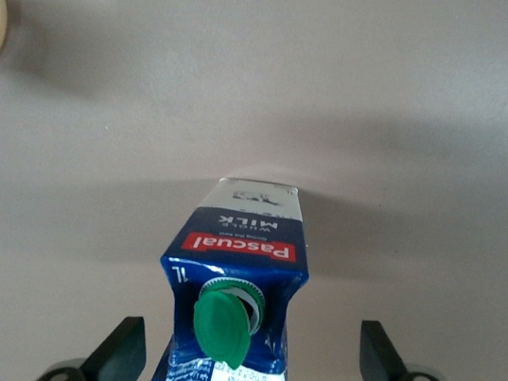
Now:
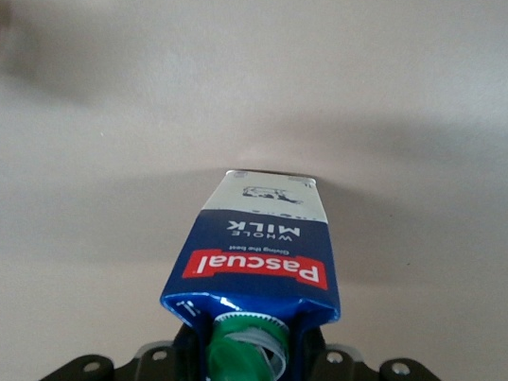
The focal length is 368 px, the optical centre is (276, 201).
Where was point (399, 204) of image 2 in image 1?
[387, 195]
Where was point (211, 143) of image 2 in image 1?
[210, 136]
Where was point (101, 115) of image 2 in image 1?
[106, 110]
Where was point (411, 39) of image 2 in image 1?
[399, 38]
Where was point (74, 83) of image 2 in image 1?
[80, 79]
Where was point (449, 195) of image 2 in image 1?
[434, 186]
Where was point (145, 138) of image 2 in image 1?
[147, 131]
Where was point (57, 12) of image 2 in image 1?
[64, 12]
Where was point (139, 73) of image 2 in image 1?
[142, 69]
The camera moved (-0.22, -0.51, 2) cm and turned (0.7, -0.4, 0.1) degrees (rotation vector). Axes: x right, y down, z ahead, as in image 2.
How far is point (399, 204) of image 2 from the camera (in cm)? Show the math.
Same point in image 1: (387, 195)
Lens distortion: small
With the camera's turn undone = (387, 195) rotated by (-0.7, 0.4, -0.1) degrees = (390, 199)
Parallax in x = 390 - 399 = -9 px, too small to triangulate
Estimated depth ≈ 33.5 cm
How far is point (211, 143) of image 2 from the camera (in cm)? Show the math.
Same point in image 1: (210, 136)
Lens distortion: small
With the camera's turn undone = (210, 136) rotated by (-0.7, 0.4, -0.1) degrees = (213, 141)
Parallax in x = 213 - 211 = 2 px, too small to triangulate
Estimated depth ≈ 32.5 cm
